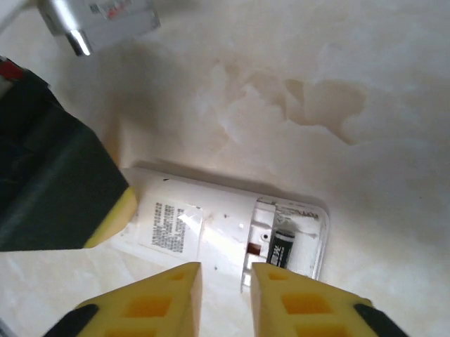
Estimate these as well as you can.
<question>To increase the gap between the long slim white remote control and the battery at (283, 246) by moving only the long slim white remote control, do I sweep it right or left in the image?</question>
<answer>left</answer>
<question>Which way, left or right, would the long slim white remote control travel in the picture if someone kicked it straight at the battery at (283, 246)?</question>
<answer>right</answer>
